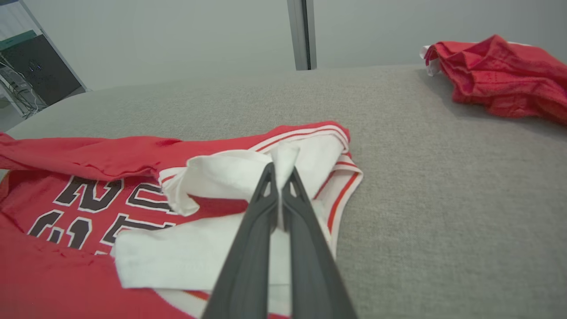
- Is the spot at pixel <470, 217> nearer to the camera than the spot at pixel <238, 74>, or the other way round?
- The spot at pixel <470, 217> is nearer the lens.
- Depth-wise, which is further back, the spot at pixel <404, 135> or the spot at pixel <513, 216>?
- The farther one is the spot at pixel <404, 135>.
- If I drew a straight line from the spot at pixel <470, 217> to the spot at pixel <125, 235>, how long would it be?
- I'd say 22.5 cm.
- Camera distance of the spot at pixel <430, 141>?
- Roughly 19.1 cm.
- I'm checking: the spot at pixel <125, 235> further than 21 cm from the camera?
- no
